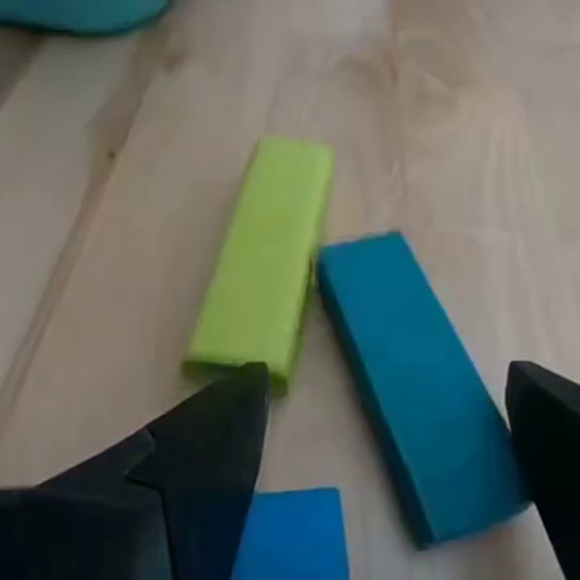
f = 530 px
Query: If this image were projected onto a thin translucent screen, which side of the teal bar @ (x=416, y=387) would the blue block @ (x=295, y=532) seem to be on, right or left, to someone standing behind the screen?
Result: Right.
Query: With the camera turned upside down around its lens axis, which side of the blue block @ (x=295, y=532) would the teal bar @ (x=416, y=387) be on, right or left?
Result: Left.
Query: Sweeping your gaze down the frame from its upper edge, which would you notice first, the lime-green bar @ (x=263, y=266) or the teal bar @ (x=416, y=387)?
Result: The lime-green bar.
